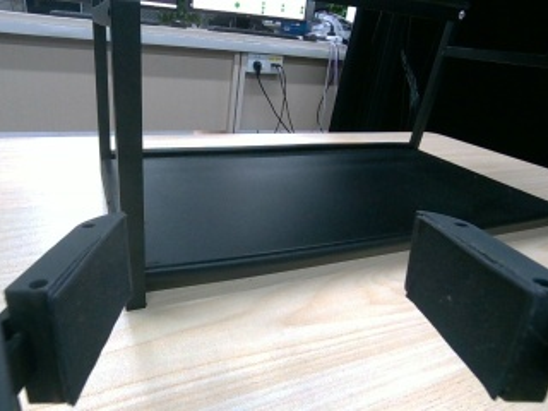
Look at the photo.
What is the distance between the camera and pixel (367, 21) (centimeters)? roughly 135.4cm
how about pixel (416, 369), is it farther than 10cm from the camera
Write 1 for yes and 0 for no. 1
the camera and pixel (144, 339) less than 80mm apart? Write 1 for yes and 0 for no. 0
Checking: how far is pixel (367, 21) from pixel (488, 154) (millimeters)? roughly 1013mm
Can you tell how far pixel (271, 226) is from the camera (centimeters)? roughly 25.6cm
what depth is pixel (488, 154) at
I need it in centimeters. roughly 52.8cm
